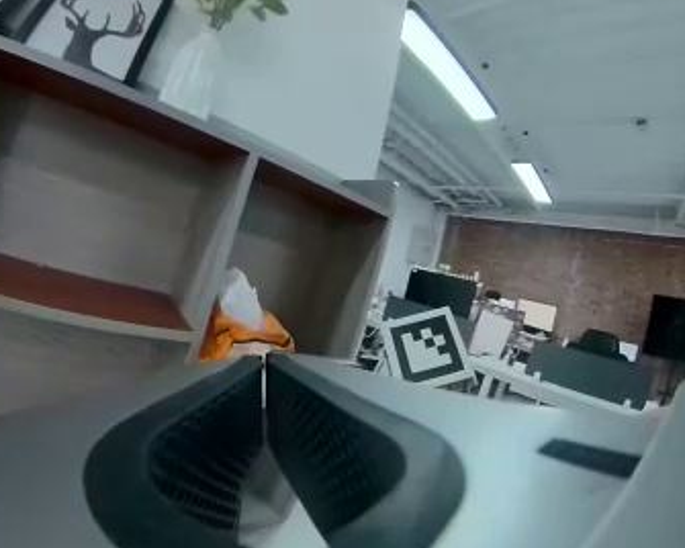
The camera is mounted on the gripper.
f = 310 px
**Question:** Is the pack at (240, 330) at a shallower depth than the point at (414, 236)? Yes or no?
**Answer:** Yes.

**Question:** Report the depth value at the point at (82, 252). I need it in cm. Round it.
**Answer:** Around 31 cm.

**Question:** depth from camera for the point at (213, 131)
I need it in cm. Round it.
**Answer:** Around 27 cm.

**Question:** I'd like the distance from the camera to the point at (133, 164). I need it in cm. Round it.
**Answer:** Around 32 cm.

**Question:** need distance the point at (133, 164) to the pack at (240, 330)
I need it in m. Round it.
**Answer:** Around 0.25 m.

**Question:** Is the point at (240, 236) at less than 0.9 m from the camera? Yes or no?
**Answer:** Yes.

